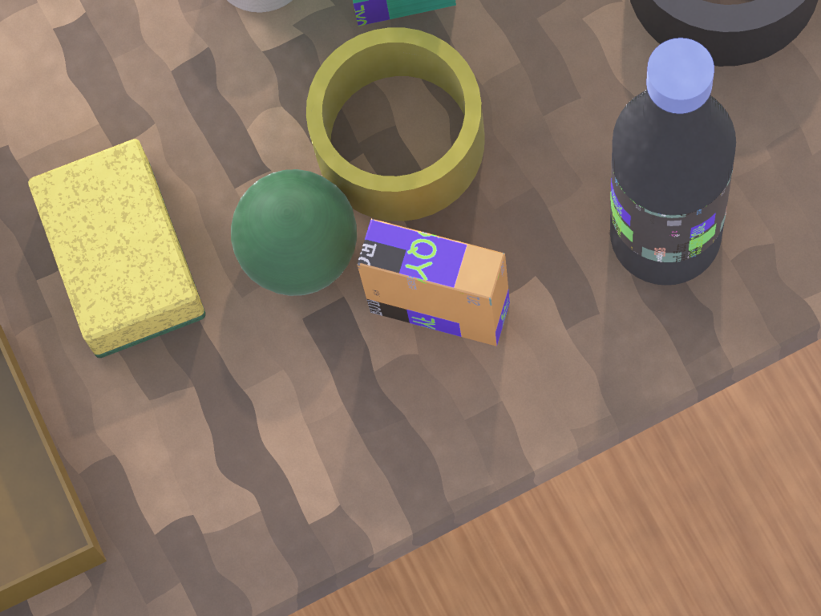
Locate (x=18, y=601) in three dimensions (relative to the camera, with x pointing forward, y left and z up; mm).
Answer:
(1354, 204, -153)

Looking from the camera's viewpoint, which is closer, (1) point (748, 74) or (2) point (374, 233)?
(2) point (374, 233)

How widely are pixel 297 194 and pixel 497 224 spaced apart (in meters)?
0.120

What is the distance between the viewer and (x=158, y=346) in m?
1.393

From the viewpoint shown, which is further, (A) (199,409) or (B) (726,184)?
(A) (199,409)

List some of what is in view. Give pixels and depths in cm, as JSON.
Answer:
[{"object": "ball", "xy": [293, 232], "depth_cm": 133.7}]

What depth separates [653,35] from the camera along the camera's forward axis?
4.669 feet

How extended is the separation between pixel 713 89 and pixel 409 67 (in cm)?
16.7

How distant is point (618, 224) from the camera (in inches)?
52.62

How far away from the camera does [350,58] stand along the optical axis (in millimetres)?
1384

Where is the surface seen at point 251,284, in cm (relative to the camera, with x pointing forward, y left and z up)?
(139.9, 8.6, 1.3)

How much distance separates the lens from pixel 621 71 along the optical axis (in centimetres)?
142.1

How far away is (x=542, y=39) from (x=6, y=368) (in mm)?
343

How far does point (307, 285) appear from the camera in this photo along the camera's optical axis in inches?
53.33

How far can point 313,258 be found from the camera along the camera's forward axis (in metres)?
1.343

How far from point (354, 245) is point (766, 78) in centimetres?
24.6

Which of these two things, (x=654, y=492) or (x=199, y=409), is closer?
(x=199, y=409)

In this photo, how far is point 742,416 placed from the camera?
2.309 metres
